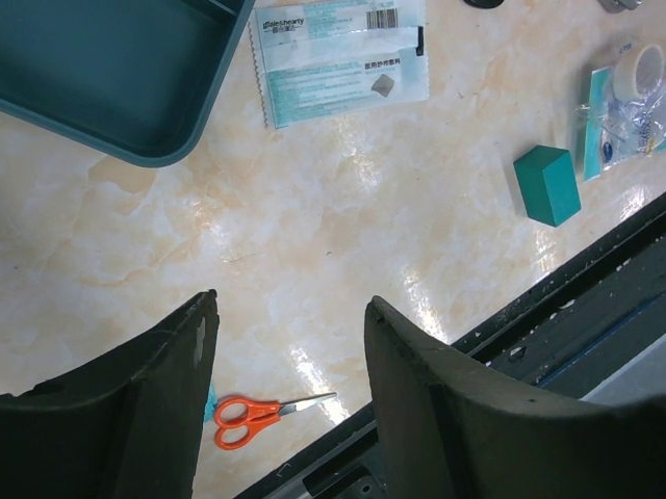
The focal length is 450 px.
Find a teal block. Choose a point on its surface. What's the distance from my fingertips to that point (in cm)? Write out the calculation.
Where the fingertips would meet: pixel (287, 308), depth ≈ 14.9 cm
Teal block: pixel (544, 166), depth ≈ 29.5 cm
Ahead = object depth - fingertip depth = 29.5 - 14.9 = 14.6 cm
Right of the fingertips ≈ 17.1 cm
Down from the fingertips ≈ -7.4 cm
Distance = √(ahead² + right² + down²) = √(14.6² + 17.1² + (-7.4)²) = 23.7 cm
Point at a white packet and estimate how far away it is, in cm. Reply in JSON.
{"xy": [339, 51], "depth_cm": 24.5}
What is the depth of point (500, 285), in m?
0.35
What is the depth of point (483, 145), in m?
0.30
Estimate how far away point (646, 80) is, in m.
0.30
